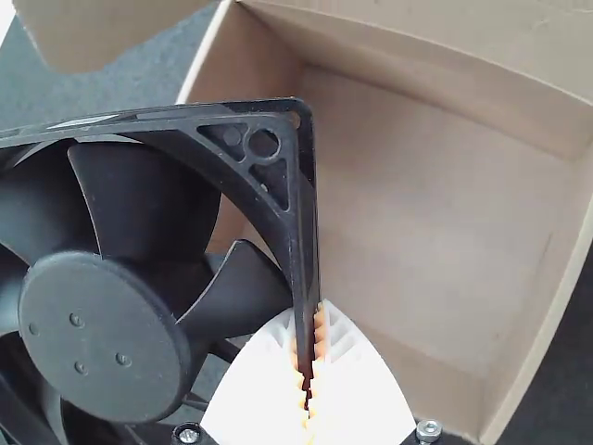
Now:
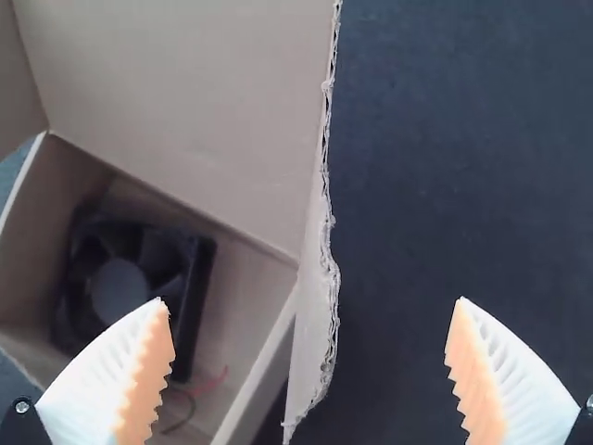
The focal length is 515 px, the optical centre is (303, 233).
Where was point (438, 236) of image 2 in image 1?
out of view
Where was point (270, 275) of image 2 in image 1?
[519, 162]
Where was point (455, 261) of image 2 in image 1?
out of view
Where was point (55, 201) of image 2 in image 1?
[241, 92]
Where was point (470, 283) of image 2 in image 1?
out of view
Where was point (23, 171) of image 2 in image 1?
[201, 51]
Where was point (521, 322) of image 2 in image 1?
out of view
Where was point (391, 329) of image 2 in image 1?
out of view
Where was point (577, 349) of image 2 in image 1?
out of view
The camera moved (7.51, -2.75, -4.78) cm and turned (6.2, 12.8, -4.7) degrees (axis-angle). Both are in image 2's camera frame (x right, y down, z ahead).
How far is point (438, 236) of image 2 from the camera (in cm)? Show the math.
Match in image 1: out of view, so can't triangulate
Depth ~ 29.7 cm
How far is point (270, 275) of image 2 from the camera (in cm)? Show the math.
Match in image 1: (519, 162)
Lens distortion: too large to triangulate
Depth ~ 30.3 cm
